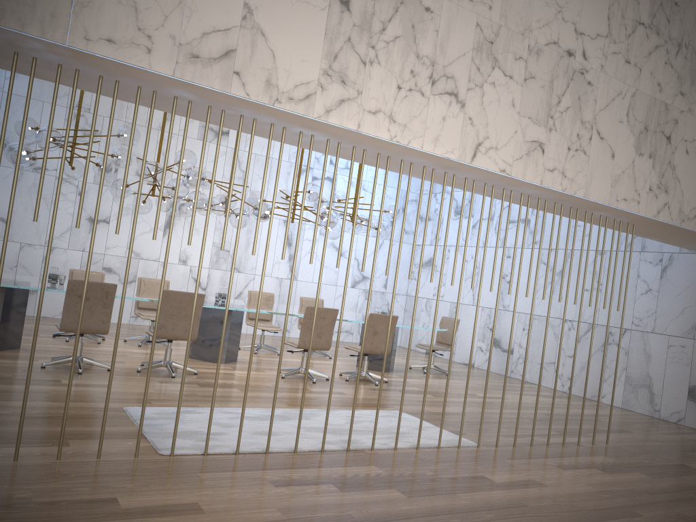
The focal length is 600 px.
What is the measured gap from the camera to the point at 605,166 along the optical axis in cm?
599

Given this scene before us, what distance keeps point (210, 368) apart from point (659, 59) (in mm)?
6394

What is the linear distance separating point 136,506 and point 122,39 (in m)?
2.71

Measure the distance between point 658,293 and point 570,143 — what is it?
186 inches

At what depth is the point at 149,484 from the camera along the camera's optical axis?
3.61 metres

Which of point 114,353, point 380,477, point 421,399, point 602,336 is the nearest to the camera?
point 114,353

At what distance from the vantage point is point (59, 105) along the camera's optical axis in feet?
35.0

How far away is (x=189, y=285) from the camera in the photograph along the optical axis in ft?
39.3

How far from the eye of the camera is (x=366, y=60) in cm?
453

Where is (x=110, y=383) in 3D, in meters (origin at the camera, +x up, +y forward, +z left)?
(-0.80, 3.95, 1.56)

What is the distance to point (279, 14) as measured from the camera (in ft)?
13.7

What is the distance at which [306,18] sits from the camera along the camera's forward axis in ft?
14.0

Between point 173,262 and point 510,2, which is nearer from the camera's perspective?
point 510,2

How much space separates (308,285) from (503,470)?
868cm

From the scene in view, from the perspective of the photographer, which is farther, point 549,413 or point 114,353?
point 549,413

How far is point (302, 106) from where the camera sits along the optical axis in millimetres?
4276

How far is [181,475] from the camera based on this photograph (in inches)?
151

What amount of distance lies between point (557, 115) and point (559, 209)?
1.43 metres

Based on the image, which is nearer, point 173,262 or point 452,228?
point 173,262

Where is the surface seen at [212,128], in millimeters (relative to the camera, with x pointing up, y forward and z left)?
(2652, 12089, 2720)

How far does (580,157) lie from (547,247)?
568cm

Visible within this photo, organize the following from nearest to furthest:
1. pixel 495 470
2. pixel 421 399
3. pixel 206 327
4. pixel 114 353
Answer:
pixel 114 353, pixel 495 470, pixel 421 399, pixel 206 327

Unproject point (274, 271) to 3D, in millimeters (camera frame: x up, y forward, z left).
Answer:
(-226, 12902, 1579)
